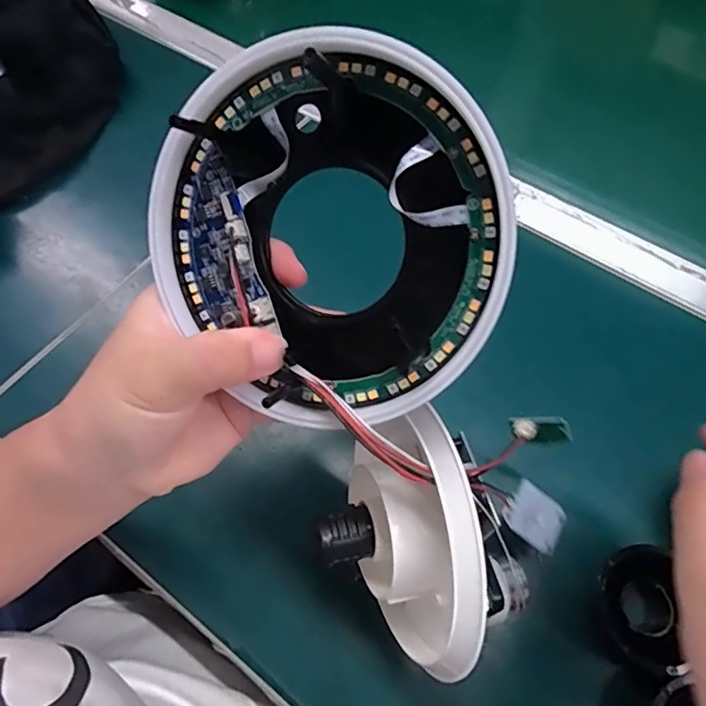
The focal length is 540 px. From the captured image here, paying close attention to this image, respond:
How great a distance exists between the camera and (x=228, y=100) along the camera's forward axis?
19.6 cm

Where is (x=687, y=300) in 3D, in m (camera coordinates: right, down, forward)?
(0.240, -0.038, 0.386)

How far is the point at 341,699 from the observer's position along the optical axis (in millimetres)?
278

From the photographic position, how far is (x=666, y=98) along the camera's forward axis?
73.0 centimetres

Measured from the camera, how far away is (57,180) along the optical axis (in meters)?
0.450

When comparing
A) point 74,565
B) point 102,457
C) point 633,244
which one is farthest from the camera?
point 74,565

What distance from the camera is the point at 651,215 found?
80.0 cm

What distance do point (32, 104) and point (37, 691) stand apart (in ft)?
1.461

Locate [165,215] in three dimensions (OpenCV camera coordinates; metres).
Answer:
(-0.074, -0.054, 0.210)

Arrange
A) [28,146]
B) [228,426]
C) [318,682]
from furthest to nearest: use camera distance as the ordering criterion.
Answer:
1. [28,146]
2. [318,682]
3. [228,426]

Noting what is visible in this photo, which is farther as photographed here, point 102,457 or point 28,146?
point 28,146

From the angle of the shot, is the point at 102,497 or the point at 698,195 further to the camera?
the point at 698,195

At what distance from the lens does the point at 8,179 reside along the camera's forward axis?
0.442m

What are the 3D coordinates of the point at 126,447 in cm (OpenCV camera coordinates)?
(-8.6, 3.6, 20.4)

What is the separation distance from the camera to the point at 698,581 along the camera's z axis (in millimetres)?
186

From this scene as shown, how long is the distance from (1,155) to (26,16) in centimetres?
12.5

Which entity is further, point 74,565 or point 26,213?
point 74,565

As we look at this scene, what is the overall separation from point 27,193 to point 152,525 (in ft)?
0.992

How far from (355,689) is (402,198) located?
0.820 feet

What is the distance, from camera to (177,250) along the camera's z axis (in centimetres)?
21.7

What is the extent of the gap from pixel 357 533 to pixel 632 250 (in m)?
0.312

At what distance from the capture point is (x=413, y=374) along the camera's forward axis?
0.653ft

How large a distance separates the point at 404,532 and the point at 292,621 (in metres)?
0.119
